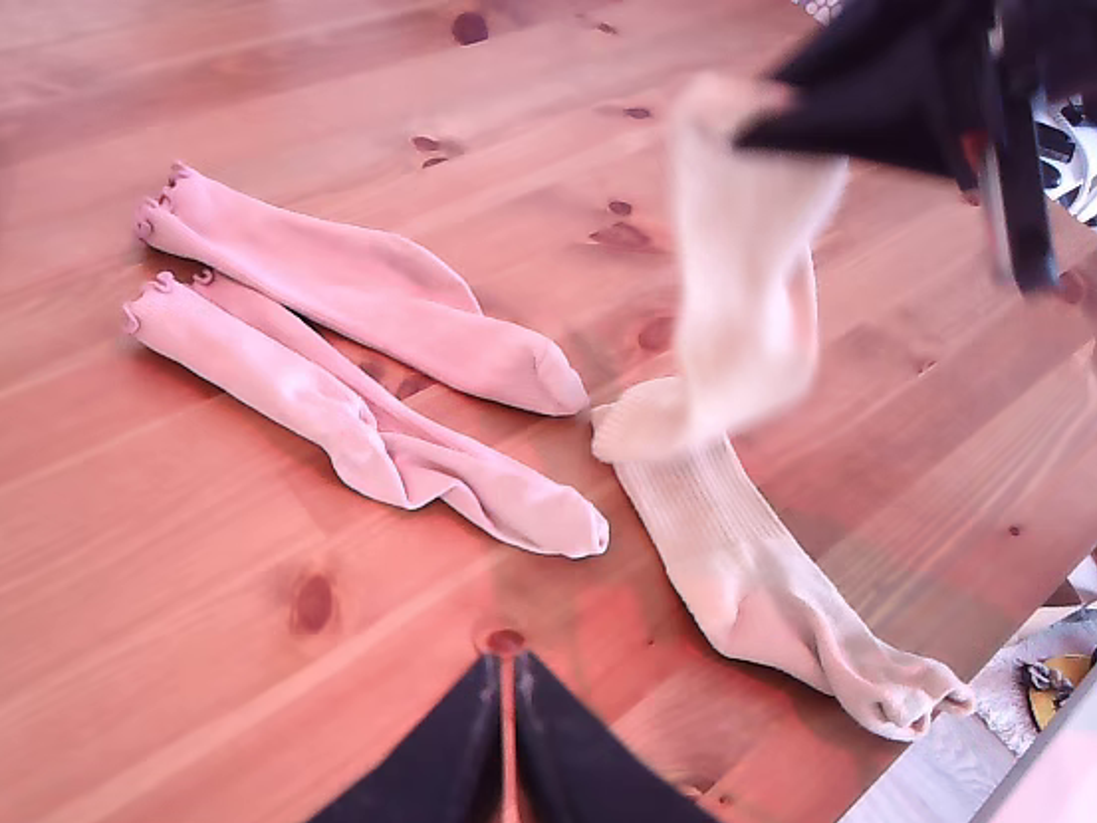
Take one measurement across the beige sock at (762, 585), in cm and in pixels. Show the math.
Real size ≈ 17.0 cm
Opposite edges: (643, 462), (910, 739)
Size in the image = √((910 − 643)² + (739 − 462)²) = 385 px
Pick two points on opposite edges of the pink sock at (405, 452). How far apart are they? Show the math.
Real size ≈ 23.5 cm
Opposite edges: (145, 288), (571, 557)
Size in the image = √((571 − 145)² + (557 − 288)²) = 504 px
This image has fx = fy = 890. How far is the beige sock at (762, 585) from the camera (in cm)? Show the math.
Distance = focal length × real size / size in the image = 890 × 17.0 / 385 = 39.3 cm
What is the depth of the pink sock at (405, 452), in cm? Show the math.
Distance = focal length × real size / size in the image = 890 × 23.5 / 504 = 41.5 cm
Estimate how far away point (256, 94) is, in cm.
55.8
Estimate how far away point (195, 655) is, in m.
0.36
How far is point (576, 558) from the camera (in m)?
0.40
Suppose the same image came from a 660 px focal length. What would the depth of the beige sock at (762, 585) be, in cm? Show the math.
Distance = focal length × real size / size in the image = 660 × 17.0 / 385 = 29.1 cm
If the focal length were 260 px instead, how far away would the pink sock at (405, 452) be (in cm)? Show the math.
Distance = focal length × real size / size in the image = 260 × 23.5 / 504 = 12.1 cm
